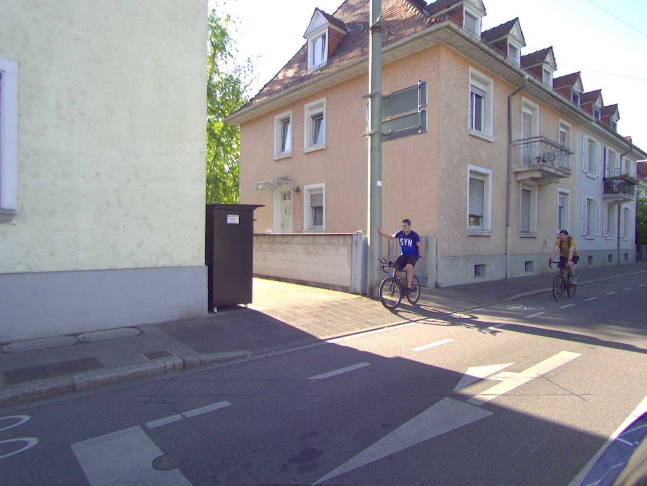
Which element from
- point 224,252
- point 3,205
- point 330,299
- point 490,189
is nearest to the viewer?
point 3,205

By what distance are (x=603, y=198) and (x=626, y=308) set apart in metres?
16.7

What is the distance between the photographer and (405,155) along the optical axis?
13.1 m

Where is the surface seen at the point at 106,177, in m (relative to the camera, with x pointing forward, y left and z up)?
(6.01, 3.34, 0.97)

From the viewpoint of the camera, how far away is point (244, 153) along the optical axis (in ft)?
67.3

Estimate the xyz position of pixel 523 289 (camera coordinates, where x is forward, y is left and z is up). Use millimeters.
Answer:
(12065, -5866, -1303)

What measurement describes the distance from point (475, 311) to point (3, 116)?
898 centimetres

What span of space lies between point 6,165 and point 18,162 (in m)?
0.14

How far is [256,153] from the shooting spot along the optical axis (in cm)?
1962

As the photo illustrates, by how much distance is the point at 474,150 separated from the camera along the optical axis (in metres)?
13.5

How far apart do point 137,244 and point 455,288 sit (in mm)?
8865

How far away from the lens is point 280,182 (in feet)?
59.4

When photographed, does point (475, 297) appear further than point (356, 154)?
No

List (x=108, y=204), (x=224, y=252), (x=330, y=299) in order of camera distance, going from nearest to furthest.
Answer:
(x=108, y=204) < (x=224, y=252) < (x=330, y=299)

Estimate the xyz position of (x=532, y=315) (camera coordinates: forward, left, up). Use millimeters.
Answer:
(8482, -4289, -1431)

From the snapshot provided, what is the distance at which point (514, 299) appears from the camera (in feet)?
35.7

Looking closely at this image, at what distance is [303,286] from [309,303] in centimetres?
242

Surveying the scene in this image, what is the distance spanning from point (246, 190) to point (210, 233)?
43.2 feet

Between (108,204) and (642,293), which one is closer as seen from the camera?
(108,204)

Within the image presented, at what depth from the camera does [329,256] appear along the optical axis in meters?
10.8

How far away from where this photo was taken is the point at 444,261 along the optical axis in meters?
12.4

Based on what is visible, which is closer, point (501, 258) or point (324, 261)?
point (324, 261)

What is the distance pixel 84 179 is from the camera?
229 inches
